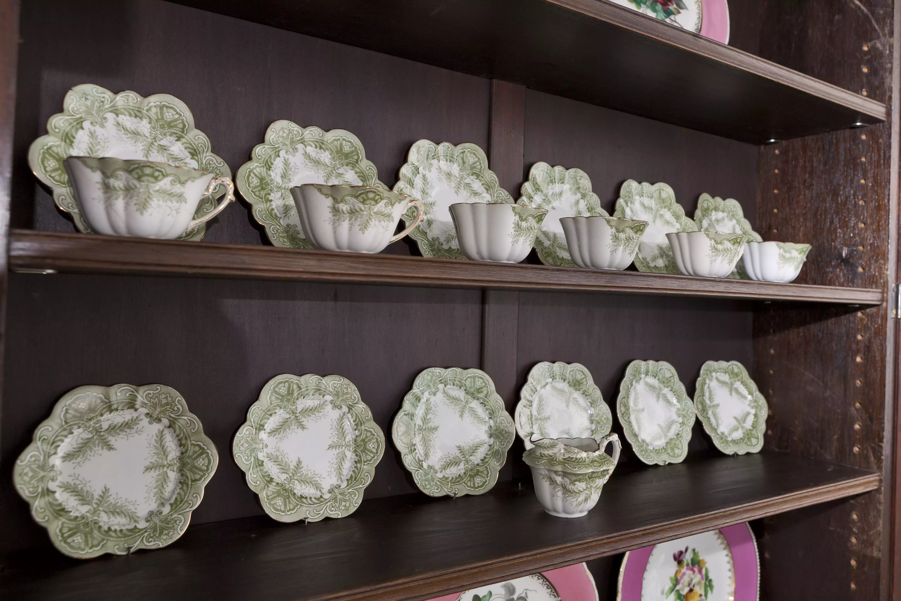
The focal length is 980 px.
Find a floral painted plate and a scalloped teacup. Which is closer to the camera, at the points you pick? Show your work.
Floral painted plate: pixel (115, 469), depth: about 82.7 cm
Scalloped teacup: pixel (140, 195), depth: about 72.0 cm
Compare the depths: 72.0 < 82.7
Closer to the camera: scalloped teacup
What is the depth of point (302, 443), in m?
0.914
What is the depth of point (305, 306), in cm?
94.0
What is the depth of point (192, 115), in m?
0.876
